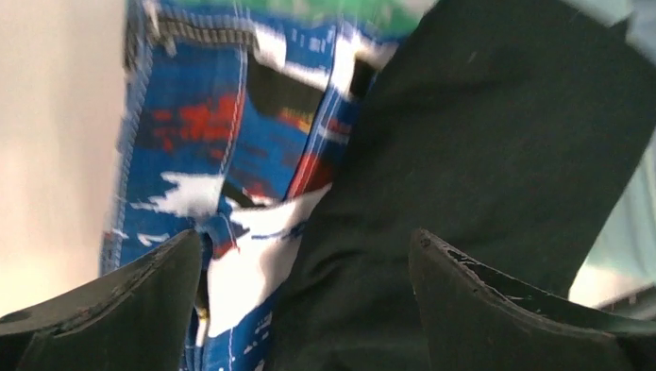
Q: How far back from the lens is pixel 185,114? Round it.
A: Around 16 centimetres
Q: which is deeper pixel 218,318 or pixel 328,135
A: Pixel 328,135
Q: please estimate depth for pixel 420,155
Round it.
A: Around 19 centimetres
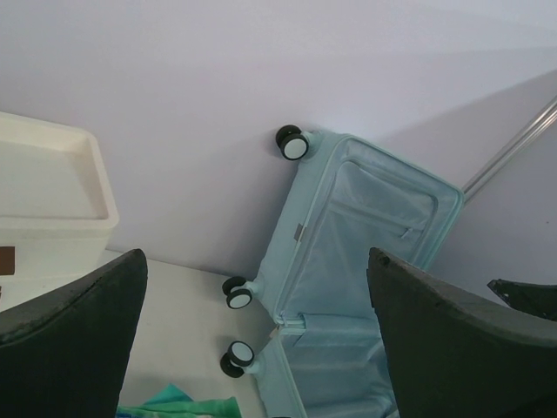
Q: How far back from the lens is pixel 258,151? Round it.
A: Around 76 centimetres
Q: which is deeper pixel 269,226 or pixel 486,367
A: Pixel 269,226
Q: please estimate depth for pixel 169,50
Round it.
A: Around 59 centimetres
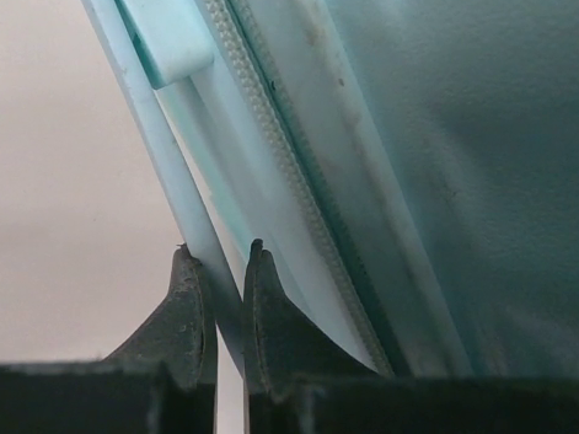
Q: How far back from the lens is pixel 246,299? Round it.
A: Around 11 centimetres
Q: which is deeper pixel 185,277 or pixel 135,198
A: Pixel 135,198
Q: please estimate depth for pixel 32,244
Round it.
A: Around 20 centimetres
